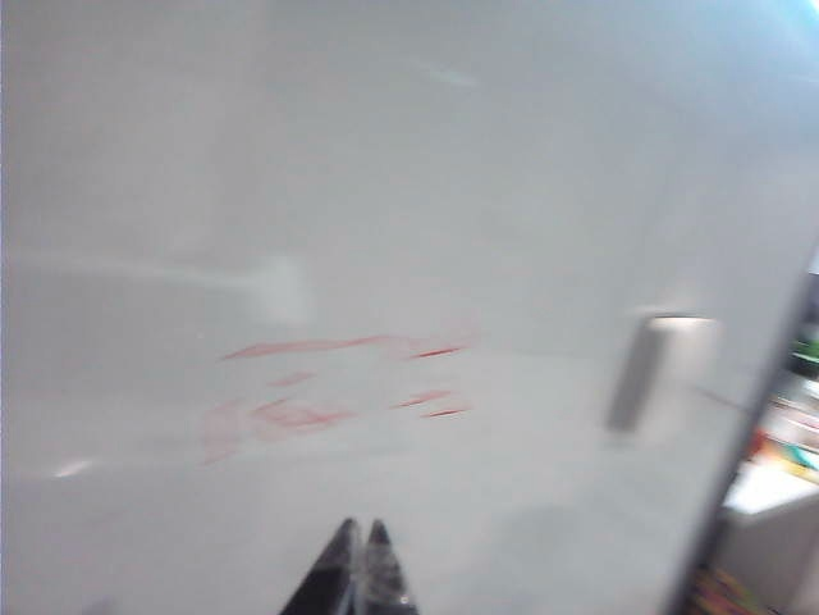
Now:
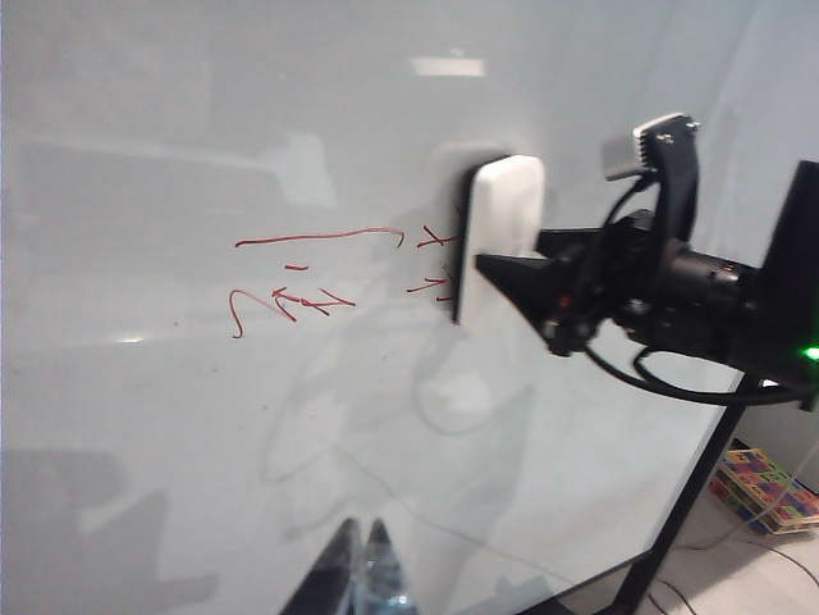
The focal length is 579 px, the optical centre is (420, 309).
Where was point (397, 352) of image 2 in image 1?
[408, 462]
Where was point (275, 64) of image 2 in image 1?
[311, 160]
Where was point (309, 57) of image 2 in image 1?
[343, 154]
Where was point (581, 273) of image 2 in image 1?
moved
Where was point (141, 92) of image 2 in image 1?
[177, 178]
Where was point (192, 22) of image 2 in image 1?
[236, 114]
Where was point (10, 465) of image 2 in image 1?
out of view
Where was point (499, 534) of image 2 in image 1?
out of view
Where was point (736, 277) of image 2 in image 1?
moved
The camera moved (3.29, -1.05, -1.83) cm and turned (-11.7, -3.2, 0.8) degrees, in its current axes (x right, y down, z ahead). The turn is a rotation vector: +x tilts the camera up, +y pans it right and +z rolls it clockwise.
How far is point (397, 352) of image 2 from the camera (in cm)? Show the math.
In image 1: (408, 462)
Lens distortion: small
Without the rotation = (408, 462) rotated by (11.7, 3.2, -0.8) degrees = (442, 340)
Parallax in x = 442 - 397 = 45 px
Pixels from centre = 442 - 420 = 22 px
Depth = (focal length * move right - pixels from centre * move ahead) / parallax = (579 * 3.29 - 22 * (-1.83)) / 45 = (1904.91 - (-40.26)) / 45 = 1945.17 / 45 = 43.2 cm
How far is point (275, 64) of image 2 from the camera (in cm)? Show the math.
In image 1: (311, 160)
Lens distortion: small
Without the rotation = (311, 160) rotated by (11.7, 3.2, -0.8) degrees = (334, 29)
Parallax in x = 334 - 275 = 59 px
Pixels from centre = 334 - 420 = -86 px
Depth = (focal length * move right - pixels from centre * move ahead) / parallax = (579 * 3.29 - (-86) * (-1.83)) / 59 = (1904.91 - 157.38) / 59 = 1747.53 / 59 = 29.6 cm
